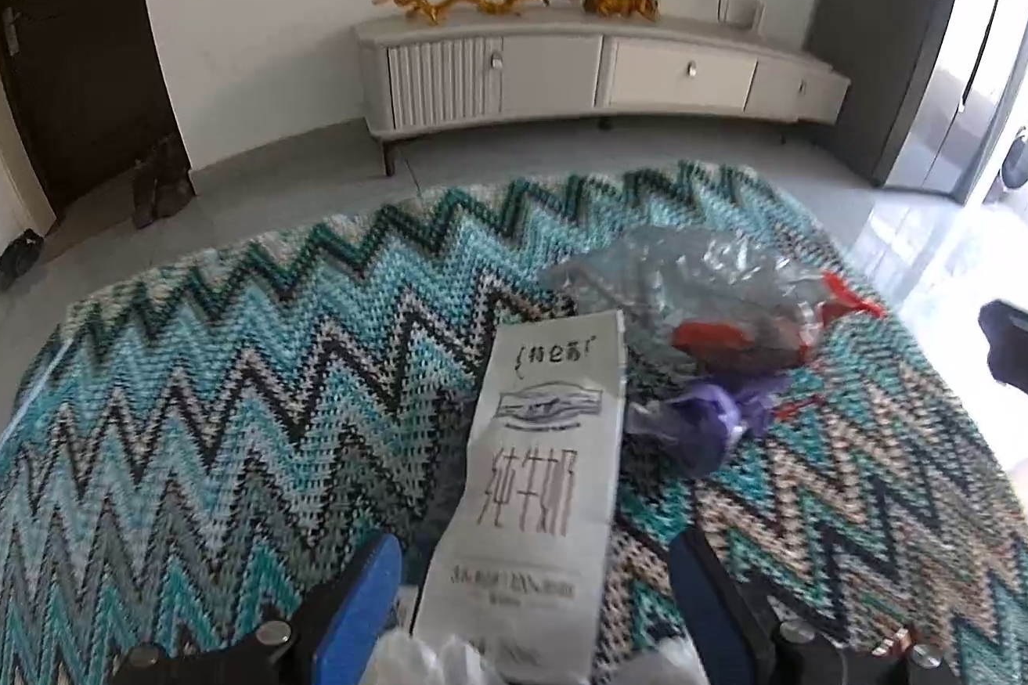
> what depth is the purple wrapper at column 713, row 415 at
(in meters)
0.161
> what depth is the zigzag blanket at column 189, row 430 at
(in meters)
0.183
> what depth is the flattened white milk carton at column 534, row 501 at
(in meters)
0.146
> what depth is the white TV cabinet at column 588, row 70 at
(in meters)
1.106
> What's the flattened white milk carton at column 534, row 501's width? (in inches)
2.0
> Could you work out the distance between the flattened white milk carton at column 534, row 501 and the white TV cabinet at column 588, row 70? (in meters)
1.382
